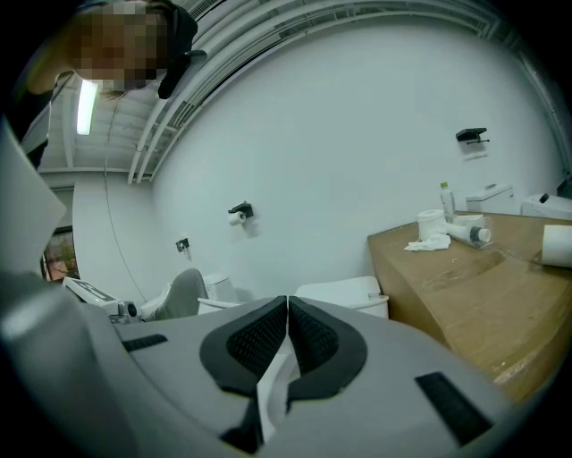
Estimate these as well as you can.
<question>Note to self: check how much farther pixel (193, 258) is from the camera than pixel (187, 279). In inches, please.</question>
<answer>35.8 inches</answer>
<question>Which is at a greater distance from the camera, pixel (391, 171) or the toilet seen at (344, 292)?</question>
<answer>pixel (391, 171)</answer>
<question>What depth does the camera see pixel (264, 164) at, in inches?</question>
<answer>36.1 inches</answer>
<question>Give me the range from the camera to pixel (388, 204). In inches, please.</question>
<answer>25.5 inches</answer>
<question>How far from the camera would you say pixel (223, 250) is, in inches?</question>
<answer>46.9 inches</answer>
